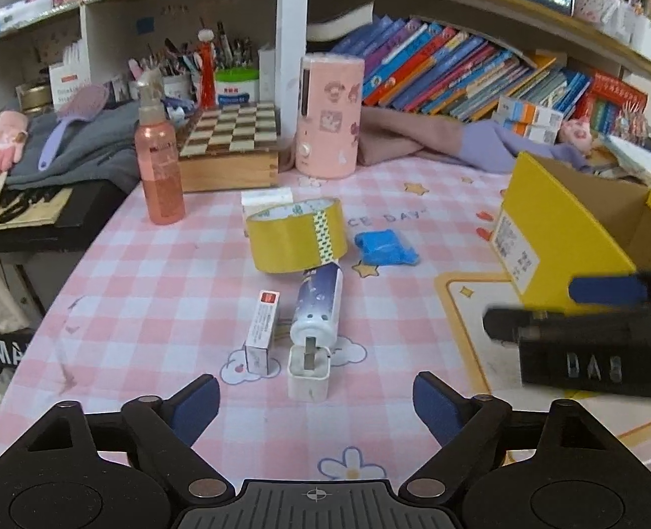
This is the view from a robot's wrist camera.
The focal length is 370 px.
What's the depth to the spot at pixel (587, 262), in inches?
Approximately 9.2 inches.

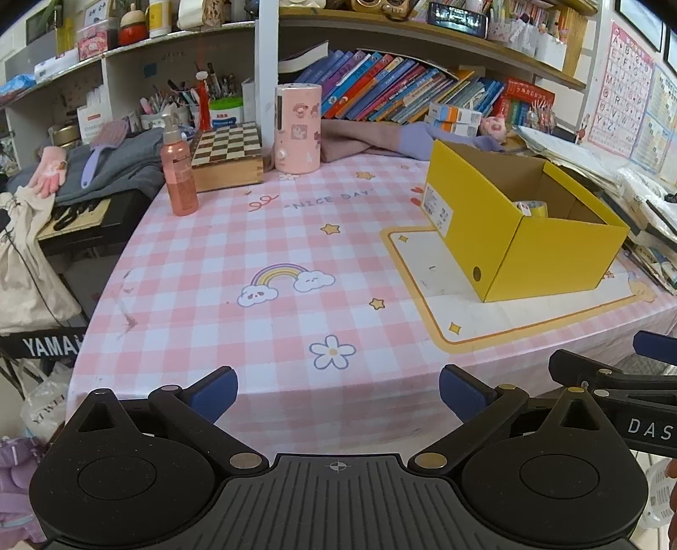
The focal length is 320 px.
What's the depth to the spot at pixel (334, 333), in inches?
Approximately 11.8 inches.

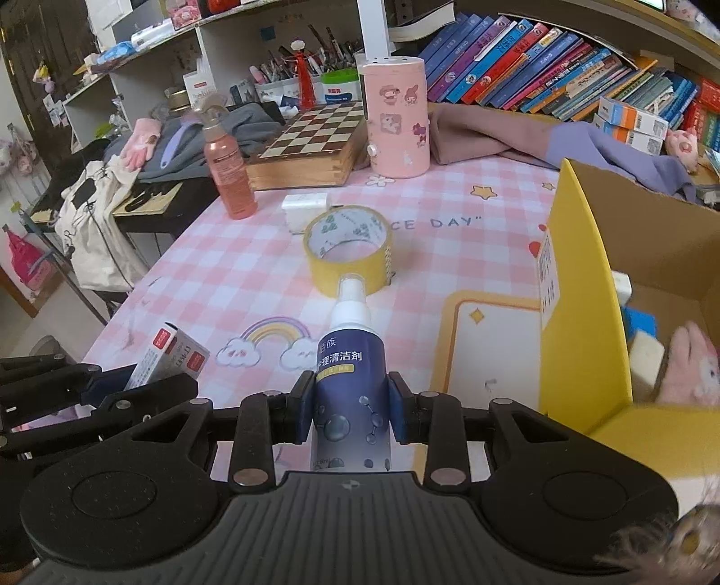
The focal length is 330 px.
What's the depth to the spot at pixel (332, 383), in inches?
Approximately 5.0 inches.

